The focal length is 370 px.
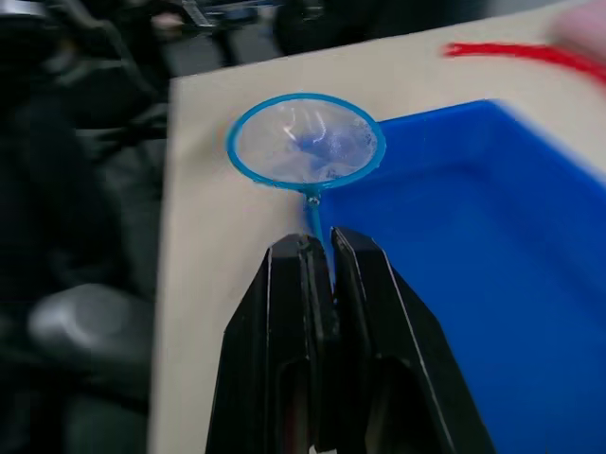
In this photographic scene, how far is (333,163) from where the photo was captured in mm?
184

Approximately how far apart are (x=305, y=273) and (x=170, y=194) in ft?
1.31

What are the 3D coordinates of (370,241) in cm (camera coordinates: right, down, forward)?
(1.5, 0.4, 8.1)

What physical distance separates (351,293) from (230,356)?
24 mm

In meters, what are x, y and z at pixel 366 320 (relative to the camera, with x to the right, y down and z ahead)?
(0.011, 0.016, 0.063)

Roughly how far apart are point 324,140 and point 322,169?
0.02 m

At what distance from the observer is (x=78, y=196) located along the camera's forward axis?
0.88 m

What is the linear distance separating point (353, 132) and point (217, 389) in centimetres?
15.6

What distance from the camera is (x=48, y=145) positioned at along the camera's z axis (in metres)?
0.84

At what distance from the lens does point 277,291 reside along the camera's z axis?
6.8cm

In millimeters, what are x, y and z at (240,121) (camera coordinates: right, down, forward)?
(-33, -53, 193)

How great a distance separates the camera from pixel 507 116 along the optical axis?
1.008ft

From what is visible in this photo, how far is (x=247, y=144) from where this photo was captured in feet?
0.61

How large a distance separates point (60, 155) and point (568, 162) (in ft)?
3.19

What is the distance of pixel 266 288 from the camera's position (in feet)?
0.23

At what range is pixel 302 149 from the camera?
0.624 ft

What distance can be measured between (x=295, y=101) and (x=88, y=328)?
0.44 metres

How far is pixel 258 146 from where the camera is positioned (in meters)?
0.19
